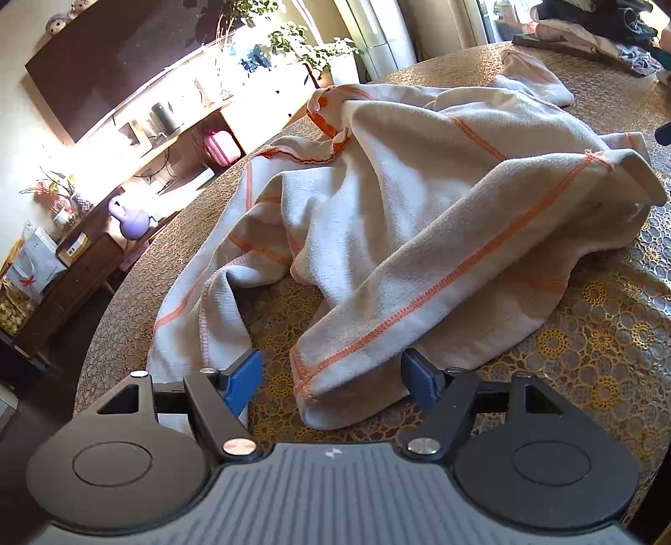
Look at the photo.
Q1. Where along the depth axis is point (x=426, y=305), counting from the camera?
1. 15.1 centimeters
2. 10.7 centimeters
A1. 1

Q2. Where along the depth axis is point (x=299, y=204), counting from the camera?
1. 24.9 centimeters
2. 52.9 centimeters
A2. 1

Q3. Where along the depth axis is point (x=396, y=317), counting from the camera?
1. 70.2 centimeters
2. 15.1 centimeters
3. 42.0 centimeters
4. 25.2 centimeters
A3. 2

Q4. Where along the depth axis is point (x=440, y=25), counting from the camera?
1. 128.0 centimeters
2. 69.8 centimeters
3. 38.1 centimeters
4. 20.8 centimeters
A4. 1

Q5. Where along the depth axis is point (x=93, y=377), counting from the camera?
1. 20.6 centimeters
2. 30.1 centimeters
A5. 2

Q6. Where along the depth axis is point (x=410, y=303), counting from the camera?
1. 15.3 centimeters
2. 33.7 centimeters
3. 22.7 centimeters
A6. 1

